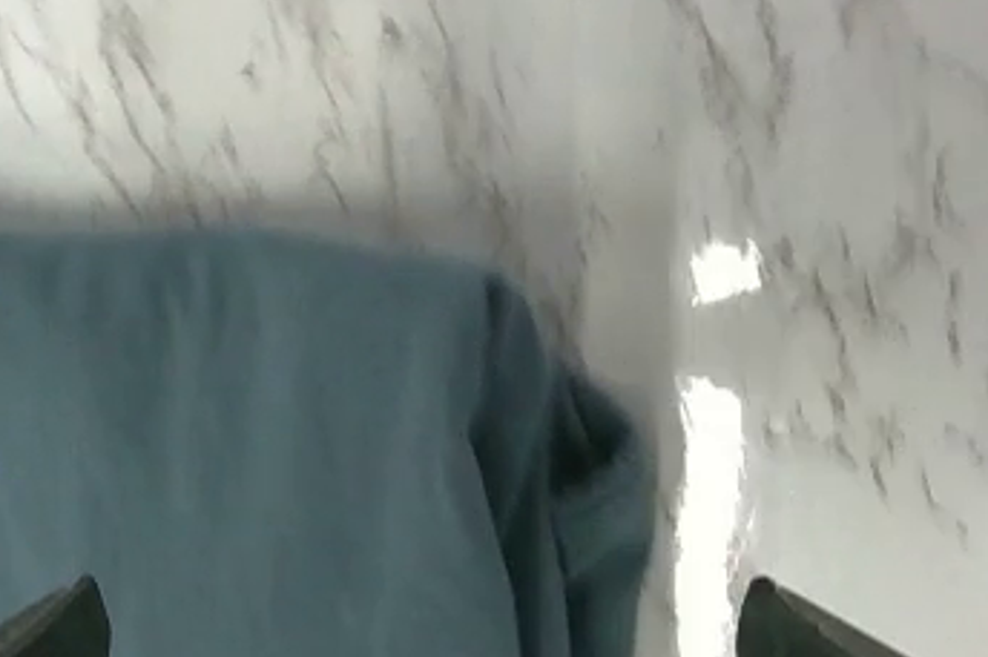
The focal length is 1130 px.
the cloth located at (354, 514) L/R of the gripper = left
fingers to the cloth located at (354, 514) forward along the gripper's axis = 4.3cm
